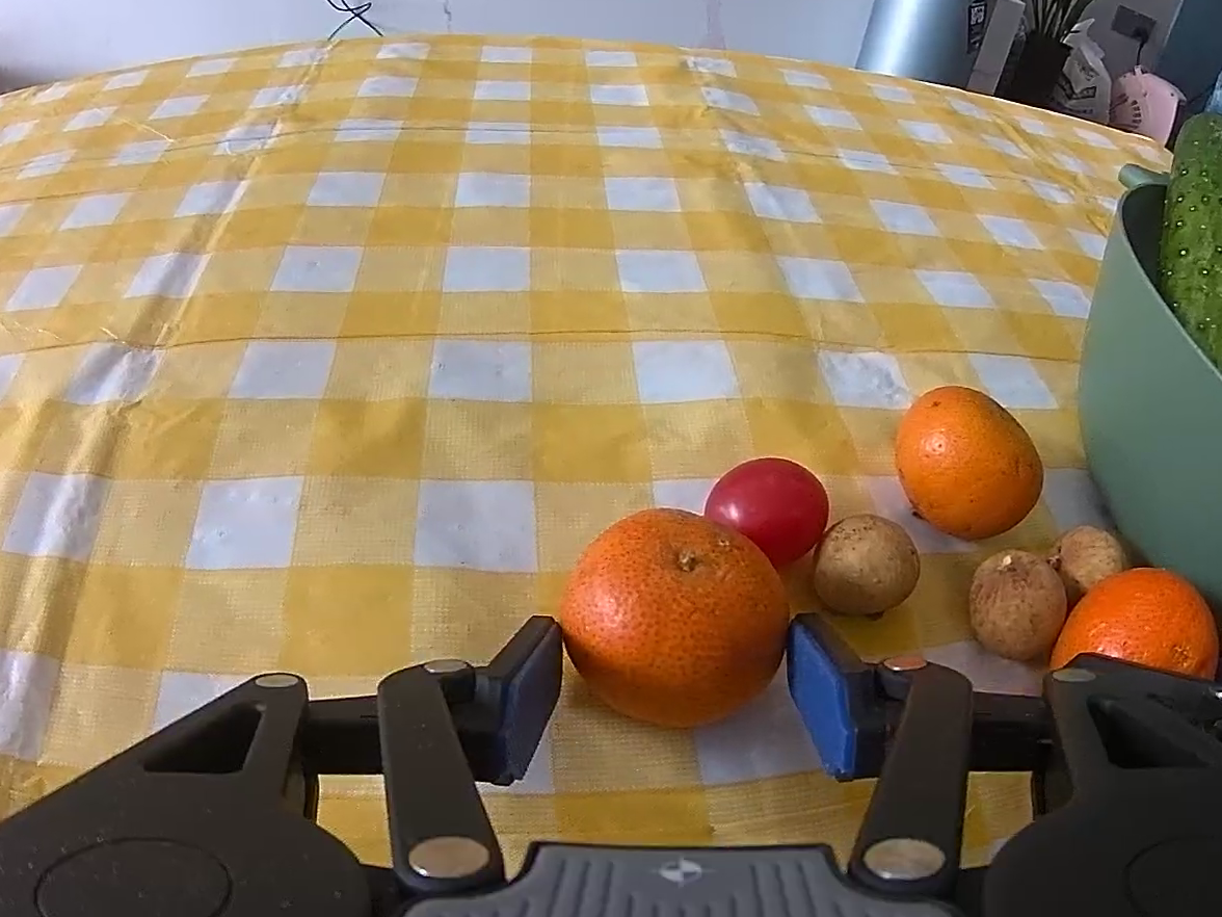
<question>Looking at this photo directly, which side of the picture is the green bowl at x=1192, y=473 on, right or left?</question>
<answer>Right.</answer>
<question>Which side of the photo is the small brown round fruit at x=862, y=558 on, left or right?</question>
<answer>Right.</answer>
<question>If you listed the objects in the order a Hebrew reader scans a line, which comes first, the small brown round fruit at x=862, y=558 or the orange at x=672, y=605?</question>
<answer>The small brown round fruit.</answer>
